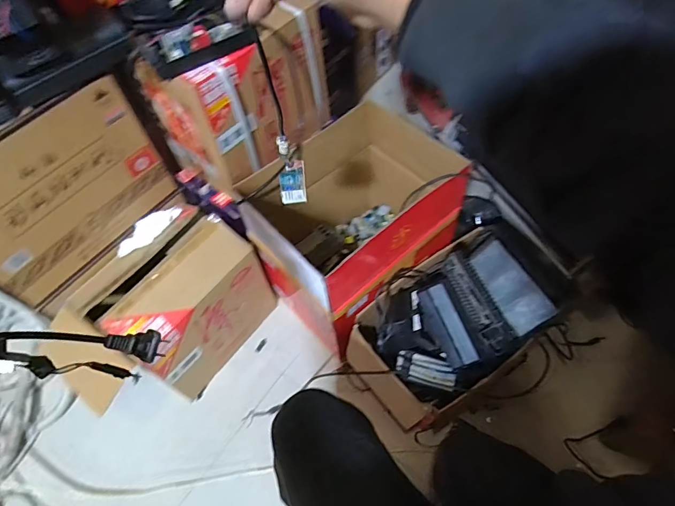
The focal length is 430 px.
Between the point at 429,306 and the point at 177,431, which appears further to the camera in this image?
the point at 177,431

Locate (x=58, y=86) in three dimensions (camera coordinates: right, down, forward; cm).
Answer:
(-43.7, -26.1, 66.9)

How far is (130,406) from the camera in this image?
102.8 cm

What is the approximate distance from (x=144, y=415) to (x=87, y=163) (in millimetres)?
604

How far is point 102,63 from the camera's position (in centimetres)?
68.6

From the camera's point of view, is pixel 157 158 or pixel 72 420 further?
pixel 72 420

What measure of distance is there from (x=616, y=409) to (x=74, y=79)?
1.173 m

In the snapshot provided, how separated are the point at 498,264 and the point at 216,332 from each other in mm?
614

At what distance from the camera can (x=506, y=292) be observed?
0.808 meters

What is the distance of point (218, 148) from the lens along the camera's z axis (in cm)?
79.9

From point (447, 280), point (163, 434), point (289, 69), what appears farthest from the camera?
point (163, 434)

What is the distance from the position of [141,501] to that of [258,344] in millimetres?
414

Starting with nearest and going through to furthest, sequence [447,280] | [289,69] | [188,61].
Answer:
1. [188,61]
2. [289,69]
3. [447,280]

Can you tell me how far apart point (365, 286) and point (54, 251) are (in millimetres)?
594

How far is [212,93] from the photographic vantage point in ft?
2.344

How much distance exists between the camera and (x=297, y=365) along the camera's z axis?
1.050 meters

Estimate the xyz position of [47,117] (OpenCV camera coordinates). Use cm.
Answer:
(-46.4, -21.8, 68.4)

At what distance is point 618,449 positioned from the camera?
2.871 ft

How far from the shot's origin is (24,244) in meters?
0.750

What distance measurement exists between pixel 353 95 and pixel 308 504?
1.158 metres

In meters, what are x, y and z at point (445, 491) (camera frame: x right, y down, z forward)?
(0.174, 0.384, 0.687)

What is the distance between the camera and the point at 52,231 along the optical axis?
78.1cm

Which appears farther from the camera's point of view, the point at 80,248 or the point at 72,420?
the point at 72,420
